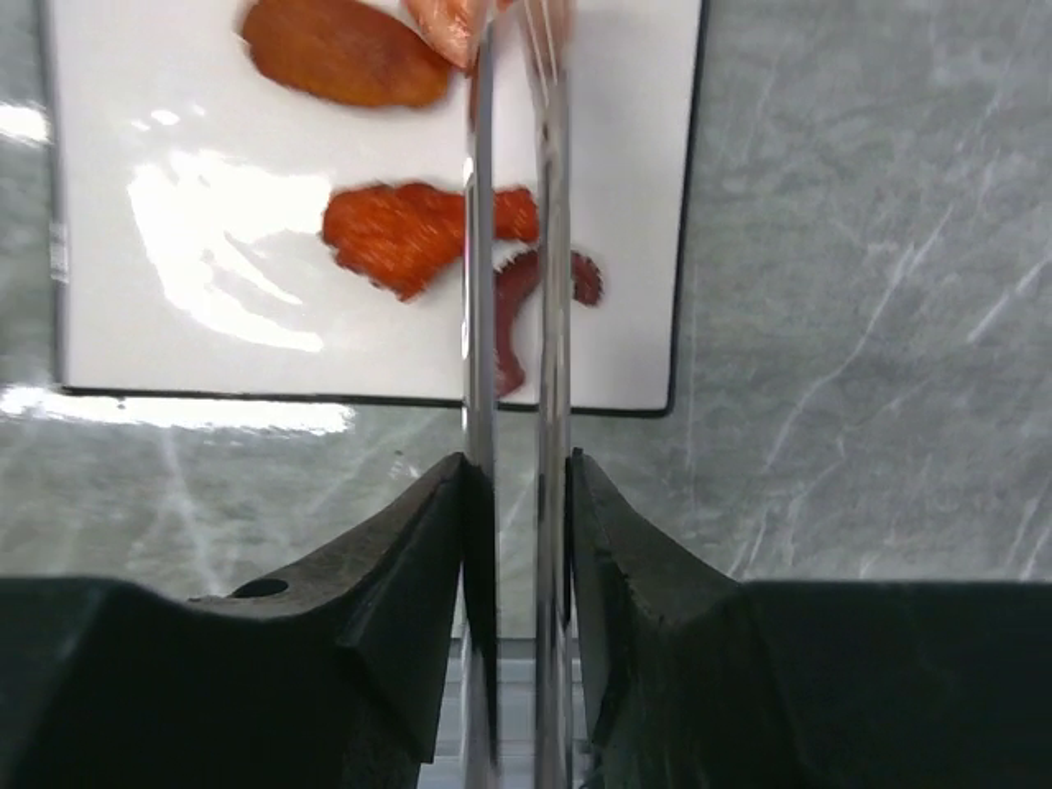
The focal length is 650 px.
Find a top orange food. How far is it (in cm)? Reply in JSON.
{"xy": [337, 50], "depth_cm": 20.6}
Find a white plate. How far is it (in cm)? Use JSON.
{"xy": [203, 168], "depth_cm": 21.6}
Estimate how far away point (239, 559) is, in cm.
25.7
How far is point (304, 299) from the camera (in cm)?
22.6
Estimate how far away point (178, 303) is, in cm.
21.9
